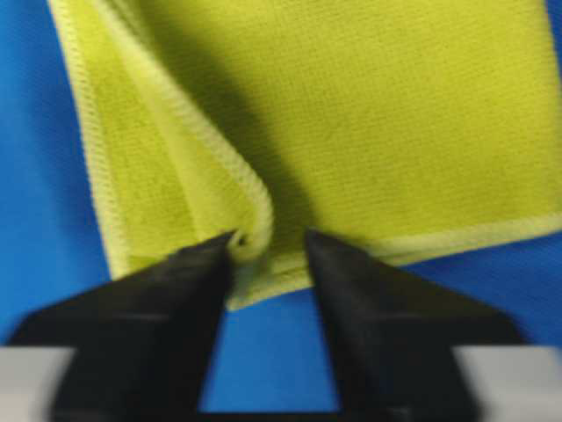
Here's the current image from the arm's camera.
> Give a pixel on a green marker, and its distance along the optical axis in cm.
This photo doesn't show any green marker.
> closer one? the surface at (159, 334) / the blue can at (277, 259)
This photo doesn't show any blue can.
> If you measured straight from the surface at (423, 149) to the surface at (288, 135) with a ruler, what would you get? Report lengths in cm.
4.1 cm
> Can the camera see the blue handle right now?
No
> Where along the depth axis is the surface at (176, 224), counting from the camera? Report lengths in cm.
17.3 cm
